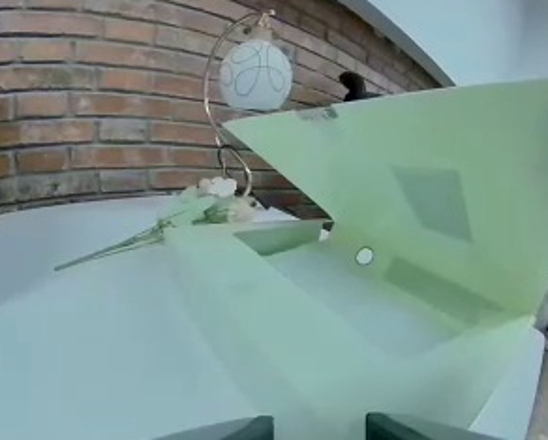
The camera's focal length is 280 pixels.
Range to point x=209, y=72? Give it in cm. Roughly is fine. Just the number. 74
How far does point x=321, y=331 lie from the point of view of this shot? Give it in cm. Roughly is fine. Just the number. 14
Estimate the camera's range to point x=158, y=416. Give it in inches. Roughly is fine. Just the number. 6
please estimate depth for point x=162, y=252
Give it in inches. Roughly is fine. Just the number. 15
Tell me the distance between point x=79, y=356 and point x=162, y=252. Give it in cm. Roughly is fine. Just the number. 20
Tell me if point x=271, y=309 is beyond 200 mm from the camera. no
